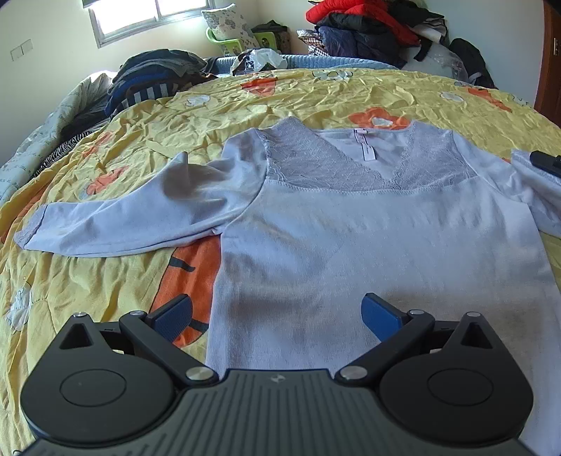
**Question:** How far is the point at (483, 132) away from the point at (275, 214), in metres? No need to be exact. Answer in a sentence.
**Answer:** I get 0.39 m.

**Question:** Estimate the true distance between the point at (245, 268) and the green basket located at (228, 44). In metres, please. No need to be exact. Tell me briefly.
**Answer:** Estimated: 2.08 m.

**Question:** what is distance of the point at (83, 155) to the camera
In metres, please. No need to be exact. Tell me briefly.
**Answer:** About 0.42 m from the camera.

